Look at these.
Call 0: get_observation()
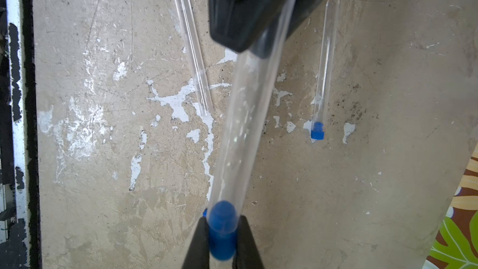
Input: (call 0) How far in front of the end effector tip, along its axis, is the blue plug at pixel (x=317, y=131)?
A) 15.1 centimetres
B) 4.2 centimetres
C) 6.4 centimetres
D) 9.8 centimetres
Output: A)
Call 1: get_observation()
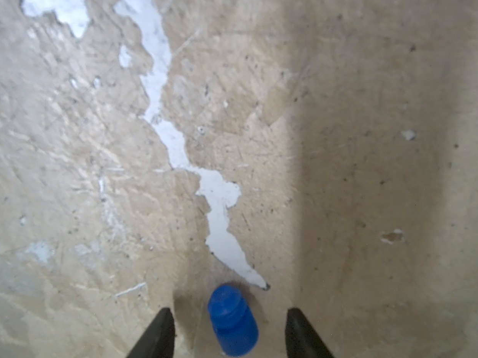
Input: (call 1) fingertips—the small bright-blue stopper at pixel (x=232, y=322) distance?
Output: 0.4 centimetres
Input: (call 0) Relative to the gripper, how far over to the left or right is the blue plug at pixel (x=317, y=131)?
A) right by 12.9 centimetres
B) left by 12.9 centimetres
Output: A)
